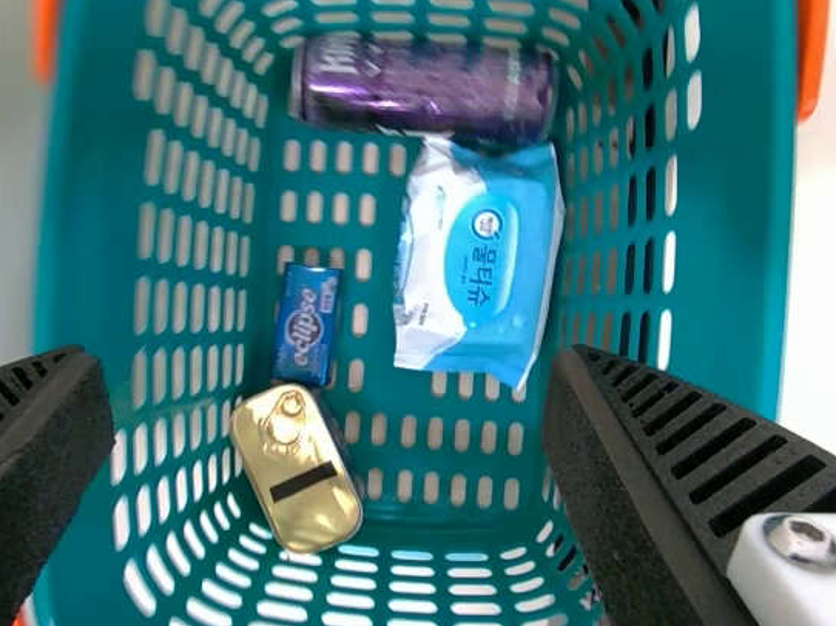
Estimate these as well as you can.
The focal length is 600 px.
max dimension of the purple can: 158 millimetres.
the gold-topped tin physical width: 54 millimetres.
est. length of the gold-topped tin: 101 millimetres.
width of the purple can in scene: 57 millimetres.
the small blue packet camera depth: 385 millimetres.
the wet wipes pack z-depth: 367 millimetres.
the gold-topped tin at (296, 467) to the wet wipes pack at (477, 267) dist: 162 millimetres.
